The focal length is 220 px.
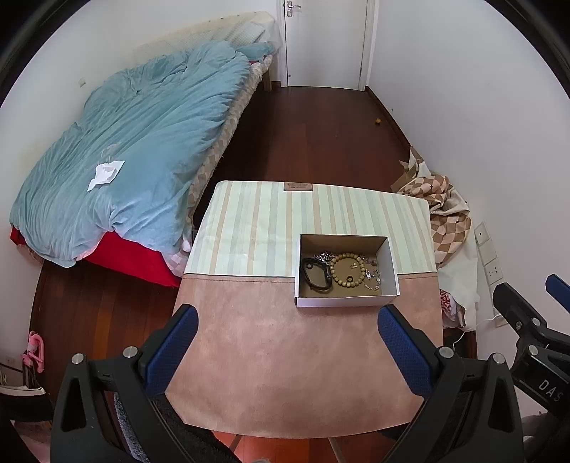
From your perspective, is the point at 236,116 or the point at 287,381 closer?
the point at 287,381

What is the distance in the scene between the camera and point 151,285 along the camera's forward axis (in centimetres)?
88.8

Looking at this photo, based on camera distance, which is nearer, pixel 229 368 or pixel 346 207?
pixel 229 368

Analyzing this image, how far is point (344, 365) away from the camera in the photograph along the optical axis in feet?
1.123

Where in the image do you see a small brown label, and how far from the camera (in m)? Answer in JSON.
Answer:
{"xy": [298, 186], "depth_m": 0.557}

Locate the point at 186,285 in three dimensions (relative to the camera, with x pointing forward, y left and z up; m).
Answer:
(0.428, 0.214, -0.093)

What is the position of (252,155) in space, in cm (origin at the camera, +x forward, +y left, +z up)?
(131.7, 21.6, 55.1)

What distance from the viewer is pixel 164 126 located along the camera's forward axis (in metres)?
0.537

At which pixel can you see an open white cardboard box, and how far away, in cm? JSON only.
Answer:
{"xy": [346, 301], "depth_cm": 35.8}

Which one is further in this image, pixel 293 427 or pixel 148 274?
pixel 148 274

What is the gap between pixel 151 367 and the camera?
2.37 inches

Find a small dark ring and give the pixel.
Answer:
(349,278)

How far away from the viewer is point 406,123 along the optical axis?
1.263 meters

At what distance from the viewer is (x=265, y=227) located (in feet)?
1.631

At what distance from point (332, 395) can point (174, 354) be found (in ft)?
1.152

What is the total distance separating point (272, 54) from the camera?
4.756 ft

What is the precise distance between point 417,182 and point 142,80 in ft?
6.877

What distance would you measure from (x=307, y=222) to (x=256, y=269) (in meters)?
0.159

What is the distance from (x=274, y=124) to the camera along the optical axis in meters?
1.512

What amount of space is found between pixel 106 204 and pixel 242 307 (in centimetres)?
39.5

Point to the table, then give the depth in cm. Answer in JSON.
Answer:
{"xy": [285, 356], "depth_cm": 35.6}
